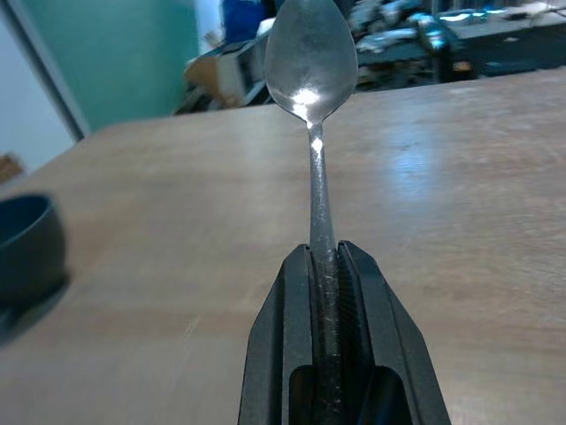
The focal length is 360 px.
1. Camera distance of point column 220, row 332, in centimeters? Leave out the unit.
18.6
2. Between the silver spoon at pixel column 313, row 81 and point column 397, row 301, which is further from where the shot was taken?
silver spoon at pixel column 313, row 81
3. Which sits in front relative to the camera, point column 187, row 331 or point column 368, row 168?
point column 187, row 331
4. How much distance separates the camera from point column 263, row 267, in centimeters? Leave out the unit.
22.0
